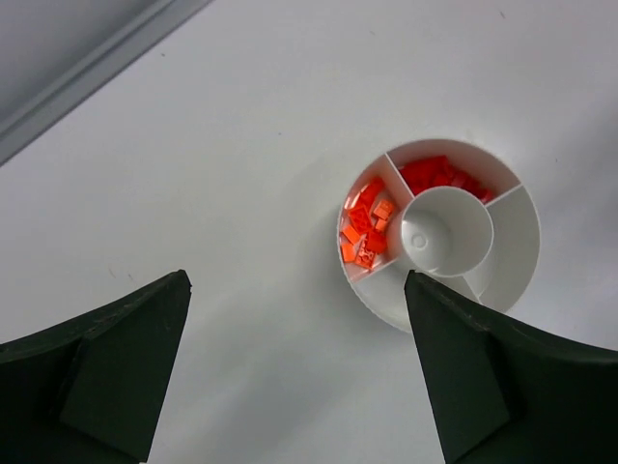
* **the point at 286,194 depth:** 15.1 inches.
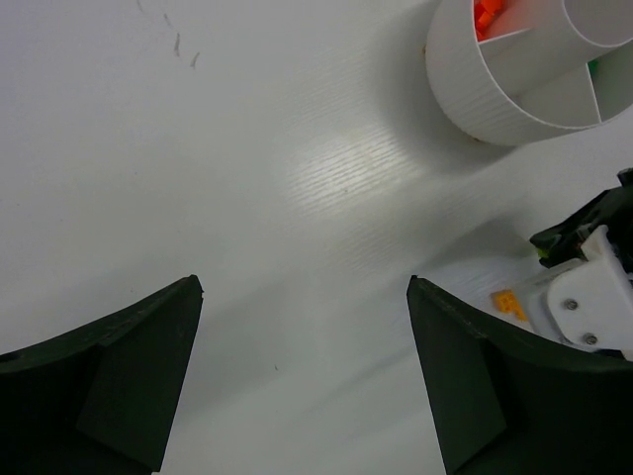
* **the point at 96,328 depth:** 3.7 inches.
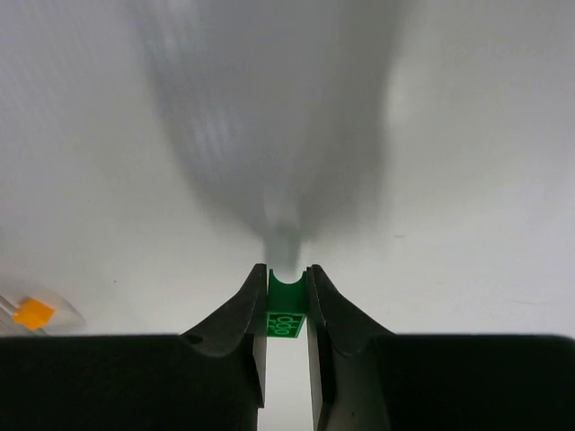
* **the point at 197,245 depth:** 6.5 inches.
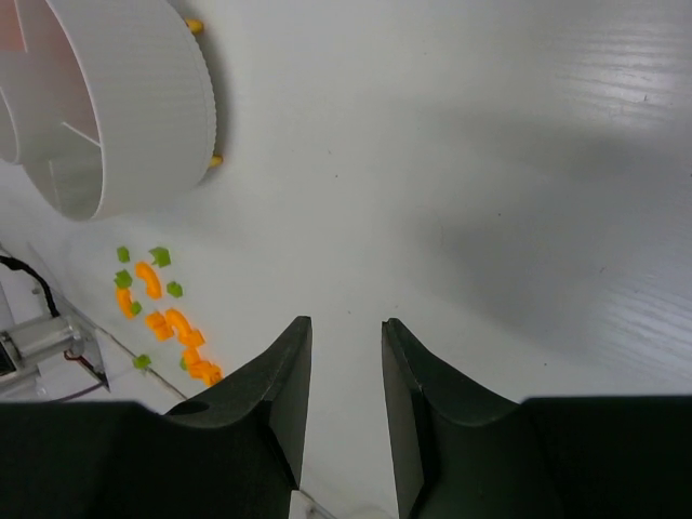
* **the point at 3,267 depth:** 30.8 inches.
